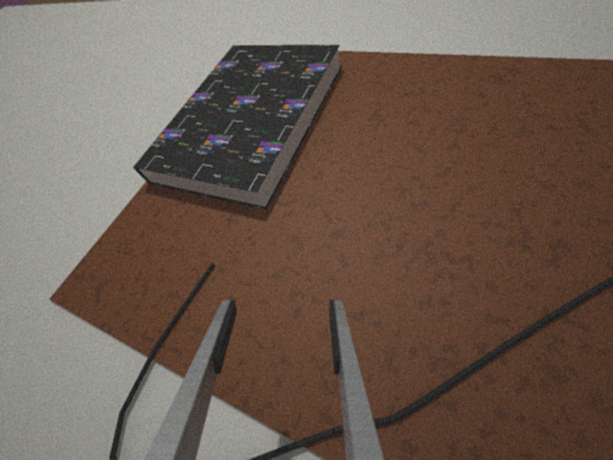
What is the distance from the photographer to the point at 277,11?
0.444 meters

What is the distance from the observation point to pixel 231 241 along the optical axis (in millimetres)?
243

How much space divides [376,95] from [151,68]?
323 mm

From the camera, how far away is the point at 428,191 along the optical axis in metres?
0.230

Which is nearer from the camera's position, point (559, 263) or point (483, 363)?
point (483, 363)

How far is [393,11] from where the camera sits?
377mm

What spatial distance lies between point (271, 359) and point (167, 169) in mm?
182

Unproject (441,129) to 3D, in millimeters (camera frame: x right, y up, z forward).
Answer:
(111, 82, 259)

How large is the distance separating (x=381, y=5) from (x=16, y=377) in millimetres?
515

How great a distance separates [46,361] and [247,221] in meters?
0.173

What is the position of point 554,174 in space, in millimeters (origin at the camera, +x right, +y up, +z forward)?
(170, 38, 216)

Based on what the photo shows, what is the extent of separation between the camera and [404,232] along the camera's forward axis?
0.216 meters

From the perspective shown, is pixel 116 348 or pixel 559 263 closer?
pixel 559 263

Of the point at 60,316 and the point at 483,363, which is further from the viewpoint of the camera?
the point at 60,316

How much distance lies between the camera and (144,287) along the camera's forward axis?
9.36 inches

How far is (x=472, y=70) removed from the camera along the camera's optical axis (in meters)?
0.289

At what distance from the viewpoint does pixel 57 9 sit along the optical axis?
669 mm
